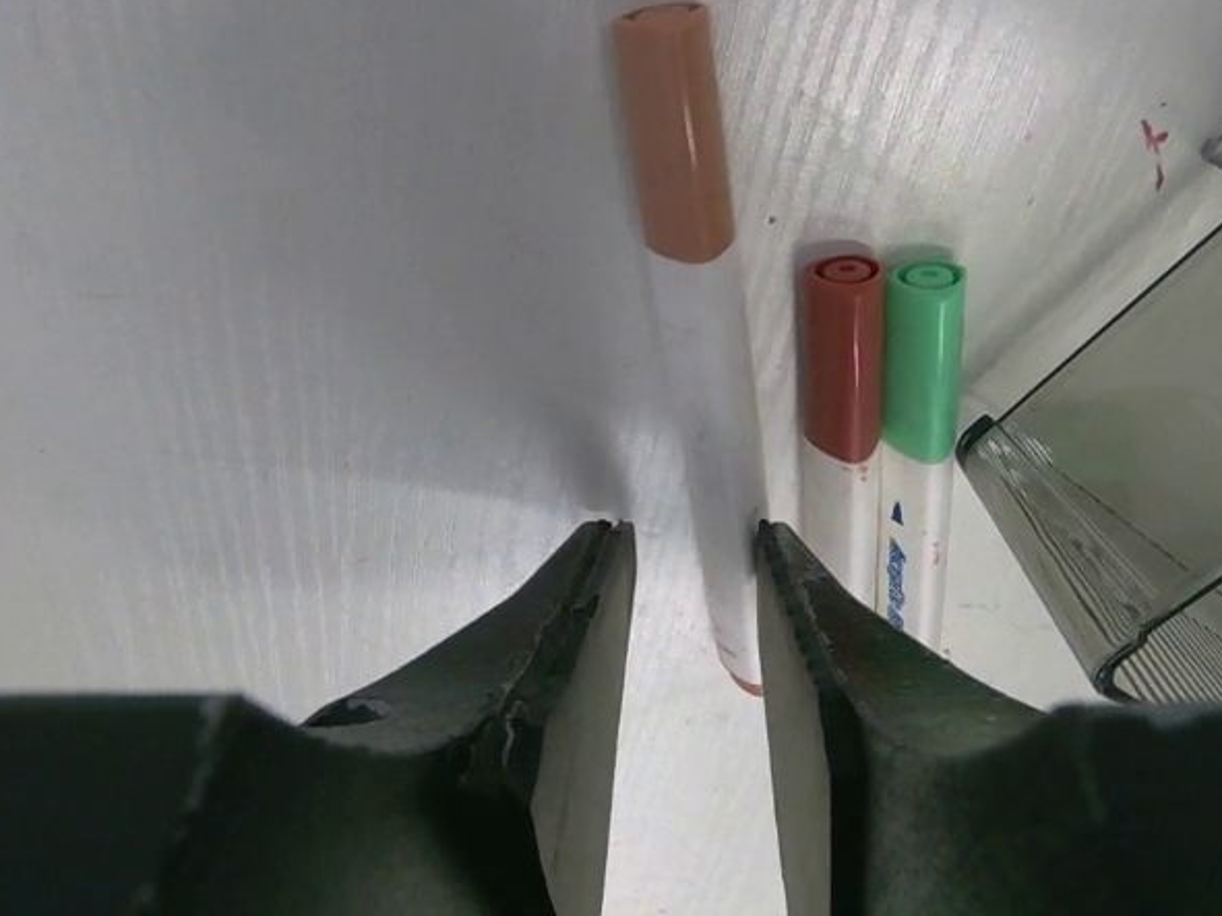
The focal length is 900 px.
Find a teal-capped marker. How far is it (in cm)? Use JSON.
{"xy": [923, 294], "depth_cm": 12.9}
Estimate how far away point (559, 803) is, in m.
0.078
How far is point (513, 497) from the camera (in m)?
0.151
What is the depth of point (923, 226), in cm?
13.3
